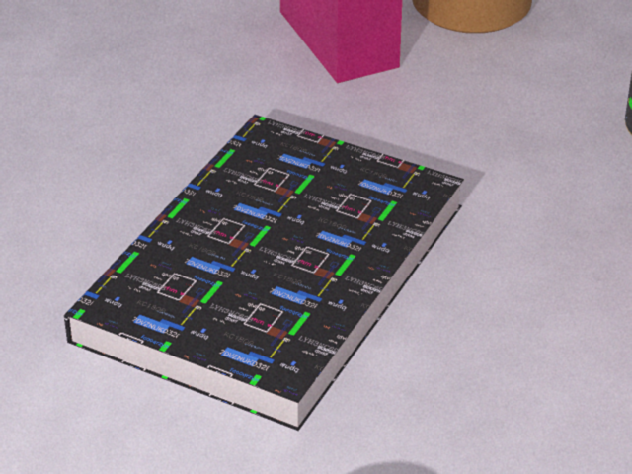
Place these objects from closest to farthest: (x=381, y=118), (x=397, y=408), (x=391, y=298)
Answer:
(x=397, y=408) → (x=391, y=298) → (x=381, y=118)

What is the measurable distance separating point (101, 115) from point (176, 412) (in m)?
0.290

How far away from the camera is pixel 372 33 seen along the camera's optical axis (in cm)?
114.6

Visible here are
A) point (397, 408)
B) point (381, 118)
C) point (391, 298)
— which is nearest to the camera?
point (397, 408)

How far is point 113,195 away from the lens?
1.064 m

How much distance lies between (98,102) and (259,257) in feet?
0.737

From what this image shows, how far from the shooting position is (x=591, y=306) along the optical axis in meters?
0.983

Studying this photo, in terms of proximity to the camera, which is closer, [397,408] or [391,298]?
[397,408]

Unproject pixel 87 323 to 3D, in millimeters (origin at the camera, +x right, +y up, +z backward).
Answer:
(-129, -49, -939)

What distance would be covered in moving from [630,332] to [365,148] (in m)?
0.213

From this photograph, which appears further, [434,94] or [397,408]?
[434,94]

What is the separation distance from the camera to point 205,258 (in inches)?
38.65

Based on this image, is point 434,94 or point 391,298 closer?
point 391,298

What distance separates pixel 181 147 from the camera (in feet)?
3.620

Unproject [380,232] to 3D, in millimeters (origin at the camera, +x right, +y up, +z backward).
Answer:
(39, 3, -1000)

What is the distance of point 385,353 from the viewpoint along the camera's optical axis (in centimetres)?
95.2

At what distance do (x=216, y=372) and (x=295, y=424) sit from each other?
2.04 inches

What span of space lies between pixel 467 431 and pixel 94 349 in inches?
8.62

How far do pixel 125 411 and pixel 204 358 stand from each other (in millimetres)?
52

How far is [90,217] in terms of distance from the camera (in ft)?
3.433

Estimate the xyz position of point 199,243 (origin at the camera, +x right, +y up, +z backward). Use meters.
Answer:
(-0.069, -0.004, -0.992)

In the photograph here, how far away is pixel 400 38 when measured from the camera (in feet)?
3.803

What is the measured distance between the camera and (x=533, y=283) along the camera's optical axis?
3.276 feet
